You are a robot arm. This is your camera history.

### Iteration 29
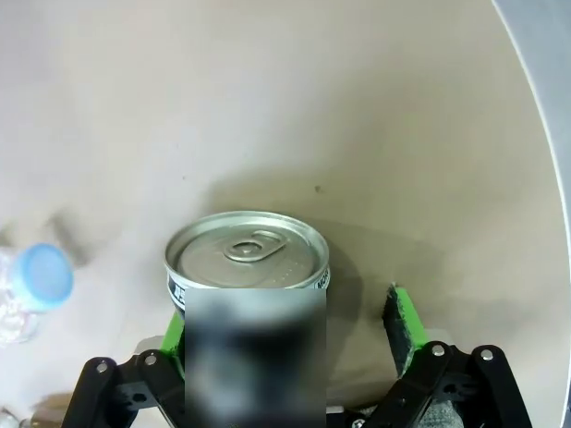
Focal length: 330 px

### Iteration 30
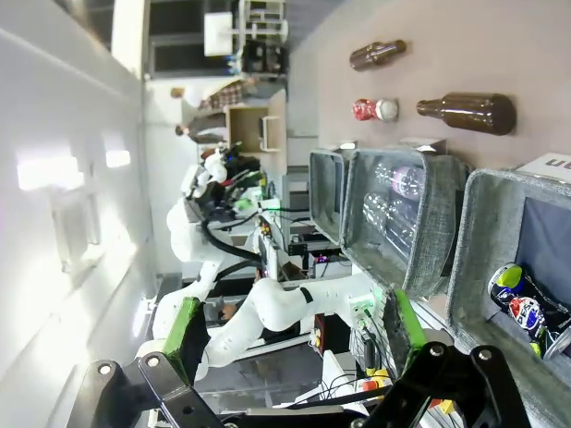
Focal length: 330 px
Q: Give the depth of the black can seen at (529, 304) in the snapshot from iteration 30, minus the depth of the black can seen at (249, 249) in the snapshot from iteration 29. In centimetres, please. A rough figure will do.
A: 18 centimetres
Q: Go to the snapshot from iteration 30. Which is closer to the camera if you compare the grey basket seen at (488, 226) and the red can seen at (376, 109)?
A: the grey basket
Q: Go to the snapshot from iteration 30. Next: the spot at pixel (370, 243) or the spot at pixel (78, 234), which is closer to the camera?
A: the spot at pixel (370, 243)
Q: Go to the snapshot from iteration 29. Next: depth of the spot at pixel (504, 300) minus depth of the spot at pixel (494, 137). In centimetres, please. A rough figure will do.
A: 3 centimetres
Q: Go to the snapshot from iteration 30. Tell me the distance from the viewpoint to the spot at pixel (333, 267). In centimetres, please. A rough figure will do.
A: 263 centimetres
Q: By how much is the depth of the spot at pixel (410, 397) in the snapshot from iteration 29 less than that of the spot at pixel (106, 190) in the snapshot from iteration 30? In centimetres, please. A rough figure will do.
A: 337 centimetres
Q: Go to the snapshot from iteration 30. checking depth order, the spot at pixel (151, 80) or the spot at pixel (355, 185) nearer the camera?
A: the spot at pixel (355, 185)
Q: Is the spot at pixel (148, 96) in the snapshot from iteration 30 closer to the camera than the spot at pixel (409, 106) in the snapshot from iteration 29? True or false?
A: false
